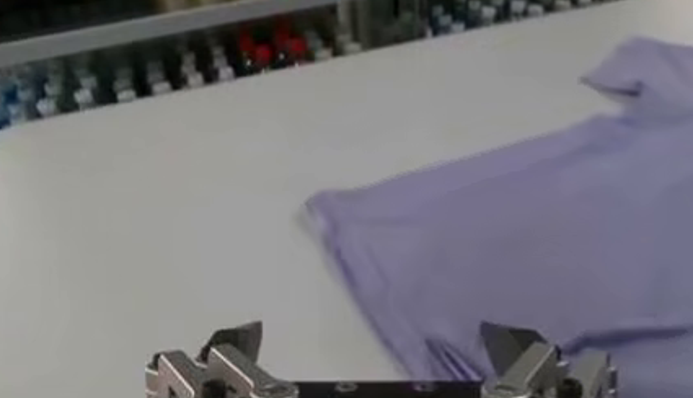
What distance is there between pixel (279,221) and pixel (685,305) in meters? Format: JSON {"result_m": 0.29}
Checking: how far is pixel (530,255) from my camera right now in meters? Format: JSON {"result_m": 0.39}
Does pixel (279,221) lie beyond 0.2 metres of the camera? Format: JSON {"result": true}
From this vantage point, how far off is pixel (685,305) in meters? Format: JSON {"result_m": 0.34}
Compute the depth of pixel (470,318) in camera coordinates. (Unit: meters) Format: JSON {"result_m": 0.35}
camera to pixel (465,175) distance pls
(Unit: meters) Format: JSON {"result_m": 0.46}
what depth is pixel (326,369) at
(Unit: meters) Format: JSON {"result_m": 0.33}
